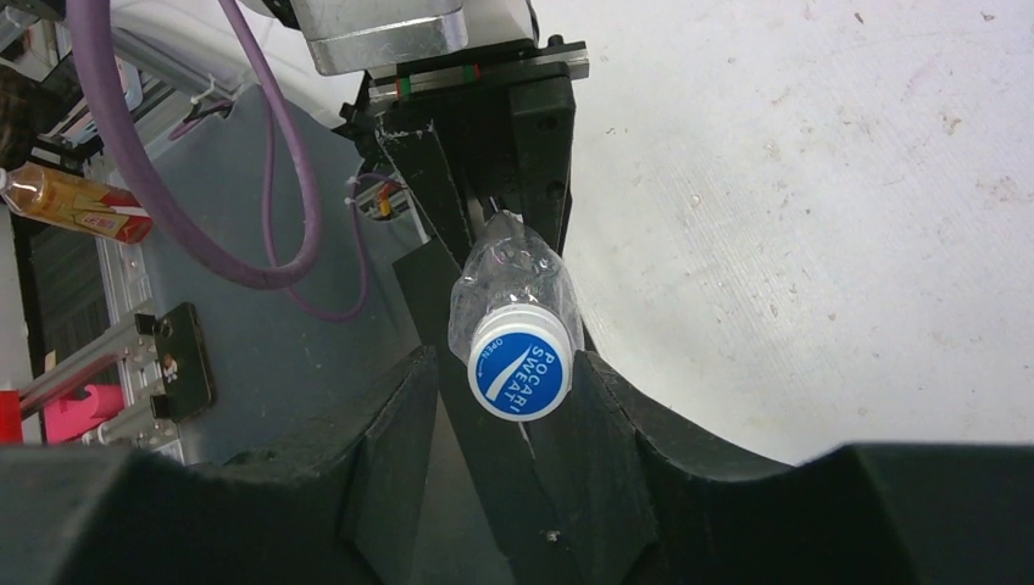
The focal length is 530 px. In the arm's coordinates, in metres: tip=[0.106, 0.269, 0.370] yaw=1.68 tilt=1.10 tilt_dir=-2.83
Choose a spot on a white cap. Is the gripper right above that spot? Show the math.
White cap: at (522, 356)
Spot straight below the gripper: (502, 356)
Error right in the image ≈ 0.007 m
Error up in the image ≈ 0.000 m
Image right, in the arm's axes = (cos(yaw), sin(yaw)) = (cos(1.68), sin(1.68)) = (-0.109, 0.994)
Image up, in the arm's axes = (-sin(yaw), cos(yaw)) = (-0.994, -0.109)
Move = error right × image right + error up × image up = 0.007 × (-0.109, 0.994) + 0.000 × (-0.994, -0.109) = (-0.001, 0.007) m
New position = tip + move = (0.106, 0.269) + (-0.001, 0.007) = (0.105, 0.276) m
Length of the move = √((-0.001)² + 0.007²) = 0.007 m
Lined up (within 0.02 m)? 0.007 < 0.02, so yes
